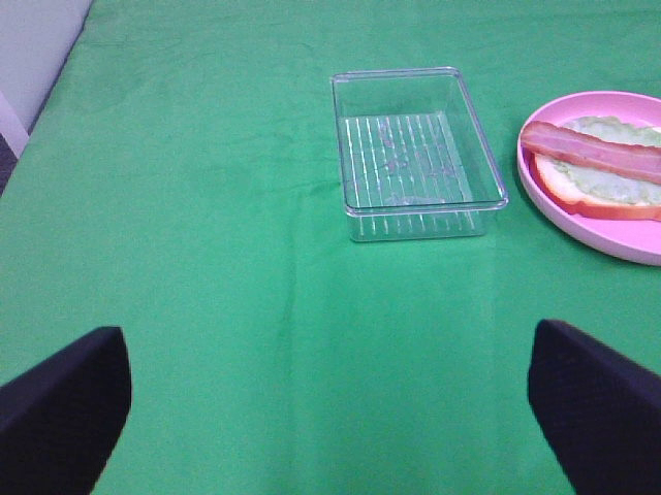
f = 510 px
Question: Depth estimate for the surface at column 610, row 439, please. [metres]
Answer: Roughly 0.092 m.

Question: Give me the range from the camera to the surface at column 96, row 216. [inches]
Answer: The camera is 18.6 in from the surface at column 96, row 216.

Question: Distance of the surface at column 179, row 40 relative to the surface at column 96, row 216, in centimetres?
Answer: It's about 29.9 cm.

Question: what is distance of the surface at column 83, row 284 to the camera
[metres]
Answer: It's about 0.424 m away.

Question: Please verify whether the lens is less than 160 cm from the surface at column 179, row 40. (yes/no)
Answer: Yes.

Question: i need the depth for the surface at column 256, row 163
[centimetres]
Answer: Somewhere near 51.4 cm.

